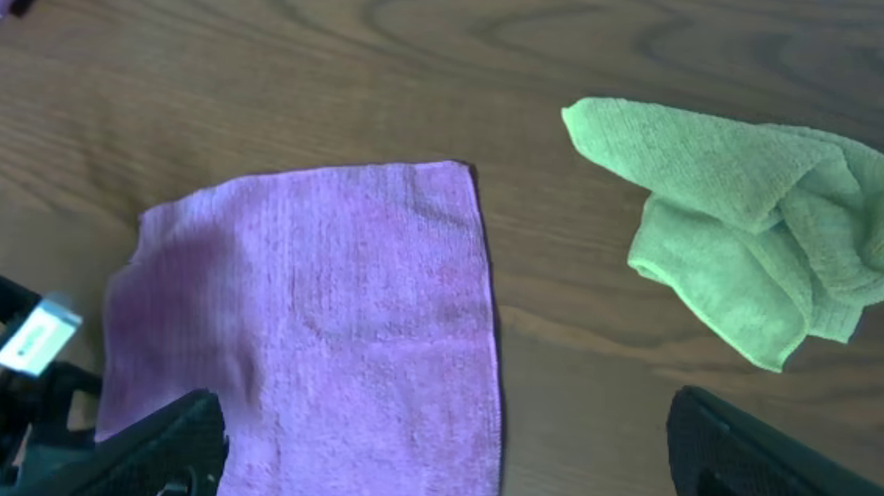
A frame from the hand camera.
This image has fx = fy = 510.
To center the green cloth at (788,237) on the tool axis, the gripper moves 237 mm to the right and 69 mm down.
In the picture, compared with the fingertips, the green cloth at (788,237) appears higher.
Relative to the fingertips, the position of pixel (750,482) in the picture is lower.
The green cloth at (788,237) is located 345 mm from the end effector's fingertips.
